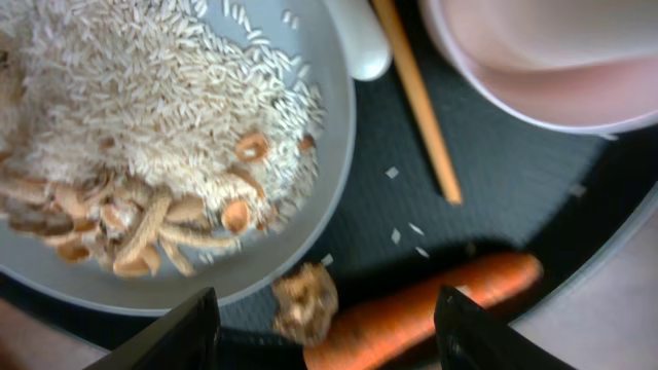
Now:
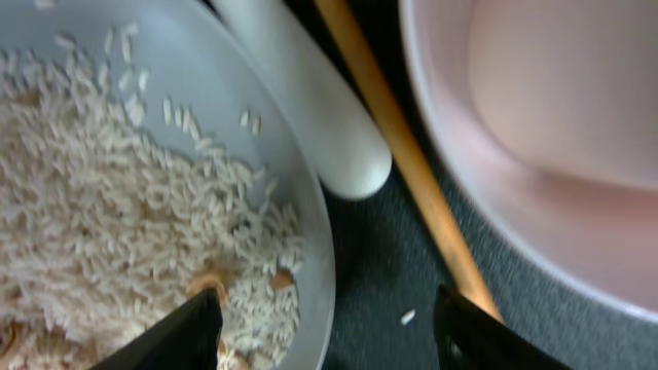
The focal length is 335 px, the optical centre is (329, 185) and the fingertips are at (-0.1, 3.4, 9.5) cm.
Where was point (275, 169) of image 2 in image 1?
[306, 58]
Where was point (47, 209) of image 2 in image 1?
[133, 77]
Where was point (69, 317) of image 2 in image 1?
[148, 164]
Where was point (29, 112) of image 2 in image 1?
out of view
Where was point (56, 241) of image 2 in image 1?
[140, 102]
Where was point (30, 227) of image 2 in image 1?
[121, 90]
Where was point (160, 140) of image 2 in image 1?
[218, 30]
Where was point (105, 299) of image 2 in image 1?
[177, 151]
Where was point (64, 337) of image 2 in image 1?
[143, 181]
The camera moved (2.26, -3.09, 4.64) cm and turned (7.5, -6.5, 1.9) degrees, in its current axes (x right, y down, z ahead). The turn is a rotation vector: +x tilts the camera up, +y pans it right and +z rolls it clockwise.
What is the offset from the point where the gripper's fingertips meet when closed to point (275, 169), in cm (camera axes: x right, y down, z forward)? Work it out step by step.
Same point in image 1: (306, 58)
Lens distortion: small
Without the rotation = (306, 58) rotated by (-7.5, 6.5, -1.9) degrees = (341, 106)
Disparity in x = 341 - 275 = 66 px
Pixels from centre = 341 - 329 = 12 px
Depth = (focal length * move right - pixels from centre * move ahead) / disparity = (335 * 2.26 - 12 * 4.64) / 66 = (757.1 - 55.68) / 66 = 701.42 / 66 = 10.6 cm
Right of the camera = (x - centre x) * depth / focal length = (275 - 329) * 10.6 / 335 = -1.7 cm
Down from the camera = (y - centre y) * depth / focal length = (169 - 185) * 10.6 / 335 = -0.5 cm
Offset = (right, down, depth) - fingertips = (-1.7, -0.5, 10.6) - (-0.1, 3.4, 9.5) = (-1.6, -3.9, 1.1) cm
Between the fingers? no
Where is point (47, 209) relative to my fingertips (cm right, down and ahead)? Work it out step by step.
Same point in image 1: (133, 77)
Lens distortion: small
Without the rotation = (133, 77) rotated by (-7.5, 6.5, -1.9) degrees = (184, 134)
Disparity in x = 184 - 47 = 137 px
Pixels from centre = 184 - 329 = -145 px
Depth = (focal length * move right - pixels from centre * move ahead) / disparity = (335 * 2.26 - (-145) * 4.64) / 137 = (757.1 - (-672.8)) / 137 = 1429.9 / 137 = 10.4 cm
Right of the camera ≈ -8.9 cm
Down from the camera ≈ 0.7 cm
Offset = (right, down, depth) - fingertips = (-8.9, 0.7, 10.4) - (-0.1, 3.4, 9.5) = (-8.8, -2.7, 0.9) cm
Between the fingers? no
